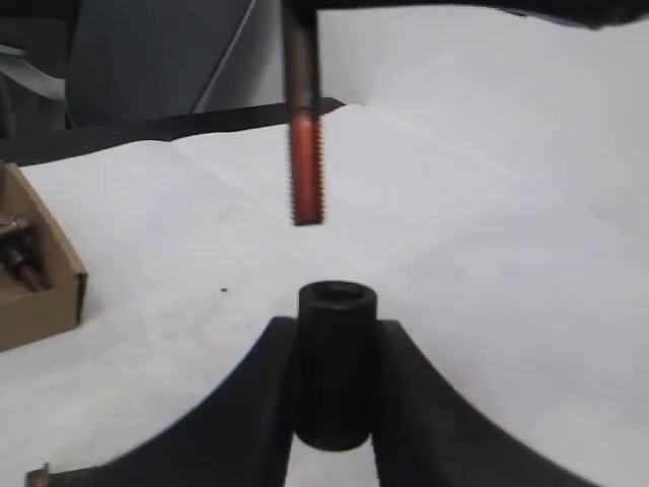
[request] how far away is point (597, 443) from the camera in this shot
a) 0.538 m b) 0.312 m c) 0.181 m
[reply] b
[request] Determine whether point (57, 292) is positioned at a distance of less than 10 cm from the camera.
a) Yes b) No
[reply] b
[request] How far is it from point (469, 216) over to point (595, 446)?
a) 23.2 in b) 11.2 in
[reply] b
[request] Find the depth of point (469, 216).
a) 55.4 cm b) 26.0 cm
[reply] a
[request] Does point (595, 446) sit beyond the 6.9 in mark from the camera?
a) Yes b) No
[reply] a
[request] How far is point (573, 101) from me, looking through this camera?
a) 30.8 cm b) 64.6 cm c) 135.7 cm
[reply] b
